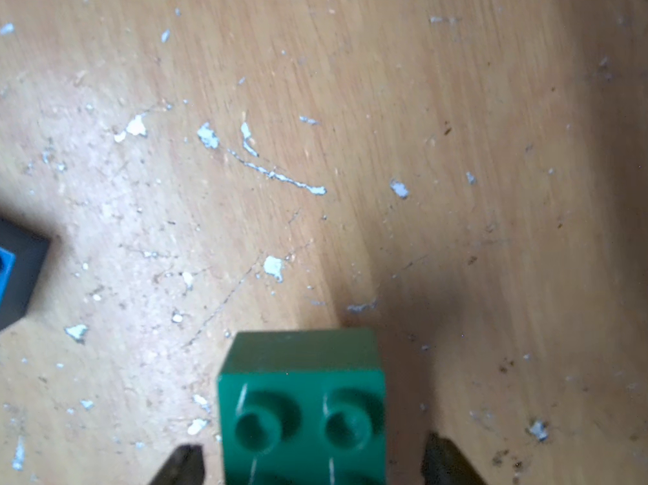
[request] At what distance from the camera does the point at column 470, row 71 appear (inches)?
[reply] 5.8 inches
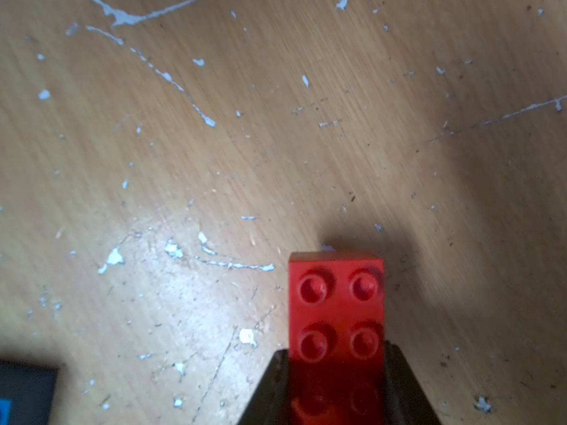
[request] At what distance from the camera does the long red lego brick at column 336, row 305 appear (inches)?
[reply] 3.2 inches
